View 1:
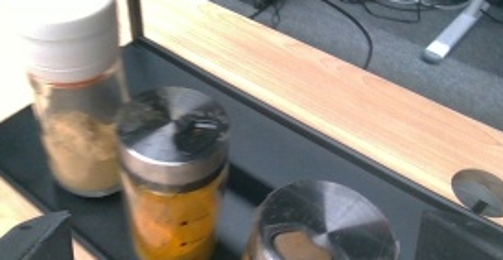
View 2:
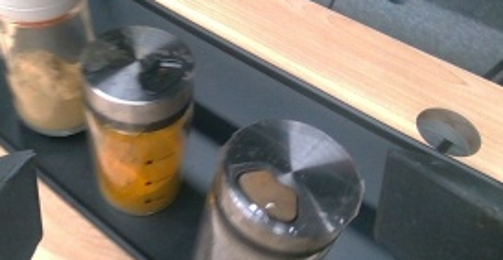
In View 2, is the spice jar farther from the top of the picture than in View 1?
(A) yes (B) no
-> (B) no
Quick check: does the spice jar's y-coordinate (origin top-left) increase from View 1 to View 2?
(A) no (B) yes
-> (A) no
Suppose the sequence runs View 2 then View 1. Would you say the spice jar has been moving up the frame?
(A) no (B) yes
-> (A) no
